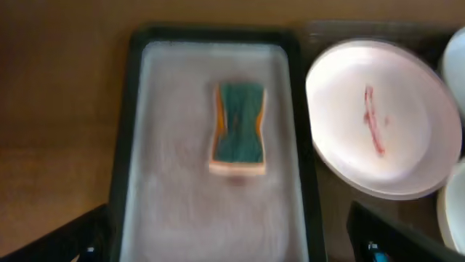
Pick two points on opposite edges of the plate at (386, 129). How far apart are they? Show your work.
True size ≈ 19.3 cm
Opposite edges: (373, 41), (396, 199)
Size in pixels = √((396 − 373)² + (199 − 41)²) = 160 px
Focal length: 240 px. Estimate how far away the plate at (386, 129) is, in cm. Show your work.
Distance = focal length × true size / size in pixels = 240 × 19.3 / 160 = 28.9 cm
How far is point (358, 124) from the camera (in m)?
0.281
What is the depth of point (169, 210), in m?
0.229
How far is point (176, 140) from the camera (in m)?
0.249
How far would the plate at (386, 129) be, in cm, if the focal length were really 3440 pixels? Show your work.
Distance = focal length × true size / size in pixels = 3440 × 19.3 / 160 = 414.9 cm
